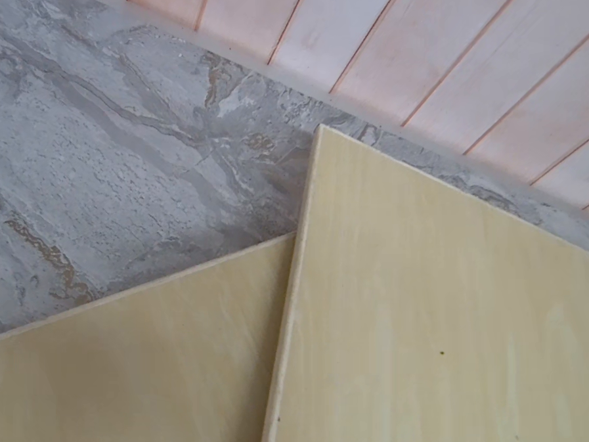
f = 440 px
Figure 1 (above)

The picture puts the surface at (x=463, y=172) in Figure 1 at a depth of 43.0 centimetres.
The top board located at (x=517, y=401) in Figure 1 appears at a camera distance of 25.0 centimetres.
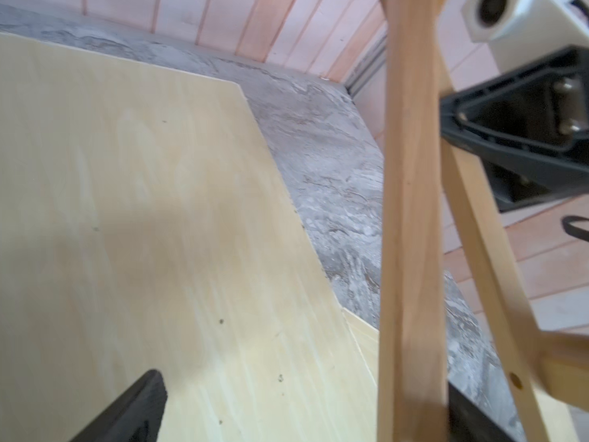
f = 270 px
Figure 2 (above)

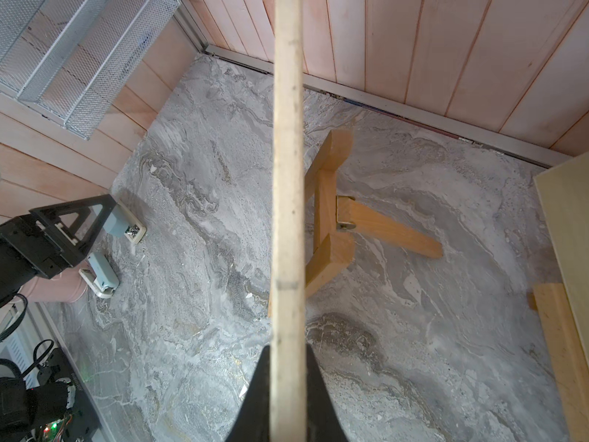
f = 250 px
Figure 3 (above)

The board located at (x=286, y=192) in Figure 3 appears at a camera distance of 6.6 centimetres.
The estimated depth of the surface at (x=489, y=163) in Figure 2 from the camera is 15.7 centimetres.
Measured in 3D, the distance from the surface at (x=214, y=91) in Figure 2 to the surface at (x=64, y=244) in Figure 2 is 18.9 centimetres.
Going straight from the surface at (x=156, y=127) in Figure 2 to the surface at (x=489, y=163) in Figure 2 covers 23.4 centimetres.
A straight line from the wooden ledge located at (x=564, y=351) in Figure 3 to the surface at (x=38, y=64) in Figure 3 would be 80.4 centimetres long.
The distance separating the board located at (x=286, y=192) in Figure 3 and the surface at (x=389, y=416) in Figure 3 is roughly 37.1 centimetres.
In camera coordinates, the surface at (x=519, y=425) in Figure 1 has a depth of 24.2 centimetres.
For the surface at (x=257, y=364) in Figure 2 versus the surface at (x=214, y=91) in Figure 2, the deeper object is the surface at (x=214, y=91) in Figure 2.
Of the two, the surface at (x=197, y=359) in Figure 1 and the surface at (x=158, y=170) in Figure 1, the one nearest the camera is the surface at (x=197, y=359) in Figure 1.
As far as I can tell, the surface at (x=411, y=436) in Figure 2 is 6.6 centimetres from the camera.
